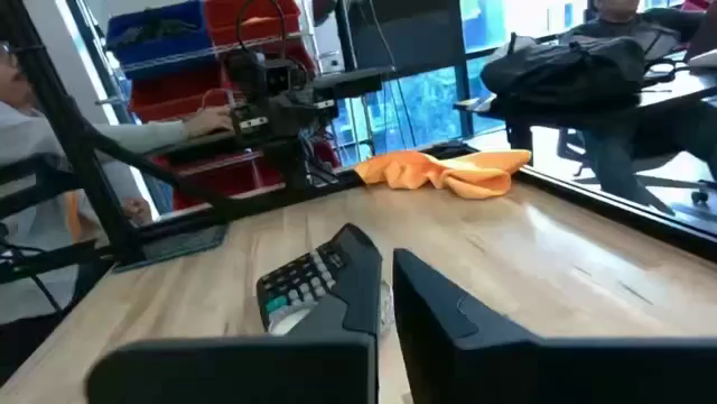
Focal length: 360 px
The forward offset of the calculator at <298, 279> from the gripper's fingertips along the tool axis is 265 mm.
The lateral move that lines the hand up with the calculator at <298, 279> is 81 mm to the left.
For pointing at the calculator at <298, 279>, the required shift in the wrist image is down.
